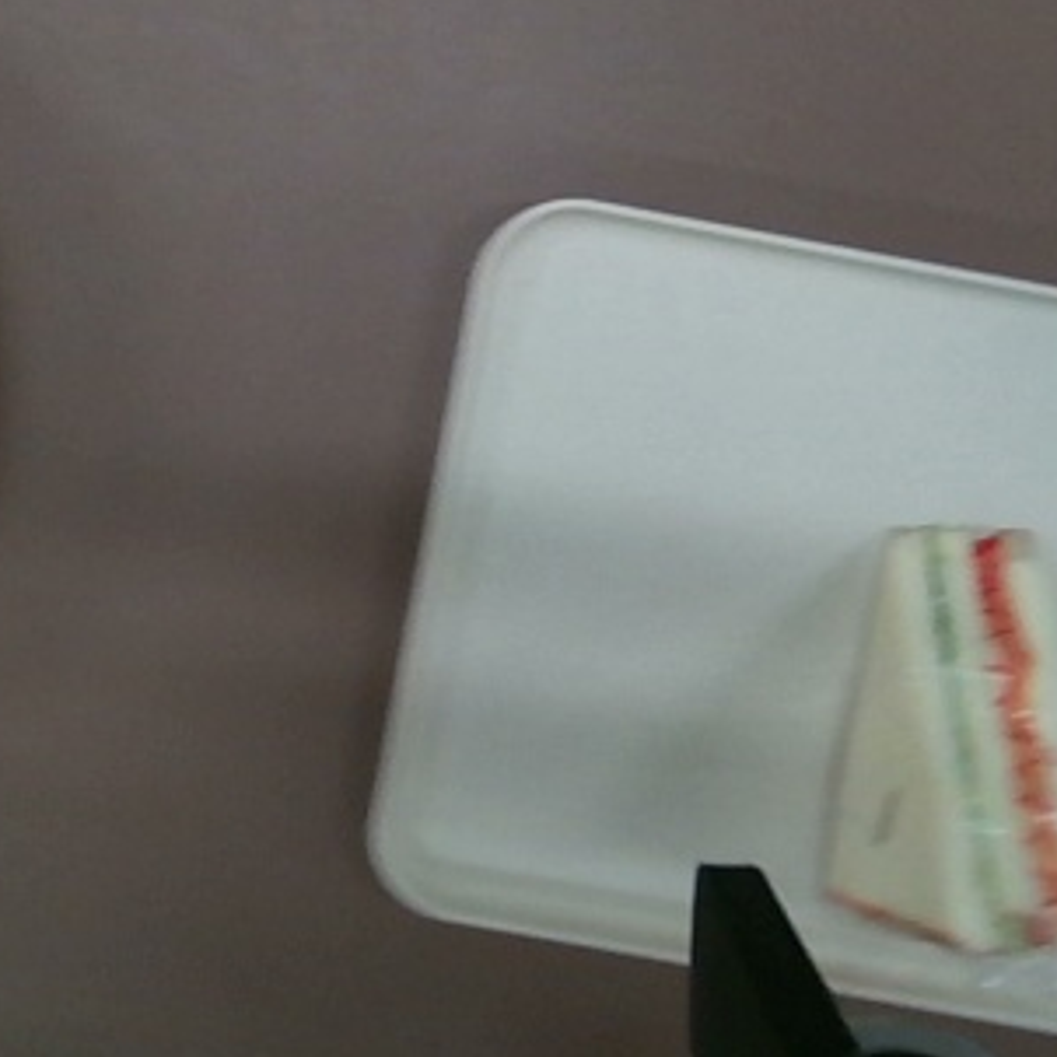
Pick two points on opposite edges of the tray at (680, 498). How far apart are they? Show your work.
Real size ≈ 26.7 cm
Edge pixels: (892, 1002), (1024, 286)
Size in pixels = √((1024 − 892)² + (1002 − 286)²) = 728 px
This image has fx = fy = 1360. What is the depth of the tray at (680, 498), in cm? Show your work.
Depth = focal length × real size ÷ size in pixels = 1360 × 26.7 ÷ 728 = 49.9 cm
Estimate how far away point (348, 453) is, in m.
0.483
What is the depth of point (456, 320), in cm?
47.5
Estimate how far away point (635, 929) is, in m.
0.503
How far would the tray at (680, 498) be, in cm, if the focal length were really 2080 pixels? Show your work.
Depth = focal length × real size ÷ size in pixels = 2080 × 26.7 ÷ 728 = 76.3 cm
